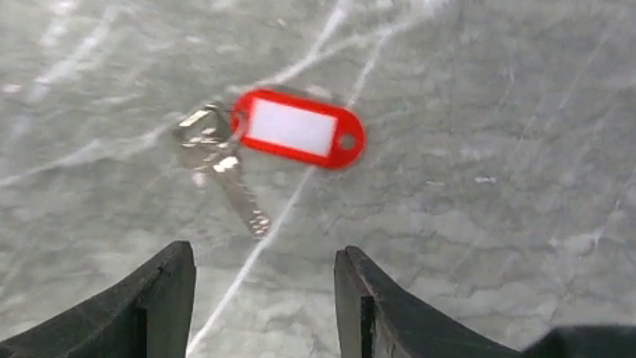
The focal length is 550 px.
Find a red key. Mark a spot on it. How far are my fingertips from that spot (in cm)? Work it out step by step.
Where the fingertips would meet: at (274, 251), depth ≈ 14.9 cm
Red key: at (283, 123), depth ≈ 19.8 cm
Ahead = object depth - fingertip depth = 19.8 - 14.9 = 4.9 cm
Right of the fingertips ≈ 0.2 cm
Down from the fingertips ≈ -4.0 cm
Straight-line distance = √(ahead² + right² + down²) = √(4.9² + 0.2² + (-4.0)²) = 6.3 cm
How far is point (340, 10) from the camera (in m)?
0.201
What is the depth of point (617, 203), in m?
0.189
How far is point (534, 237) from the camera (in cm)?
19.2
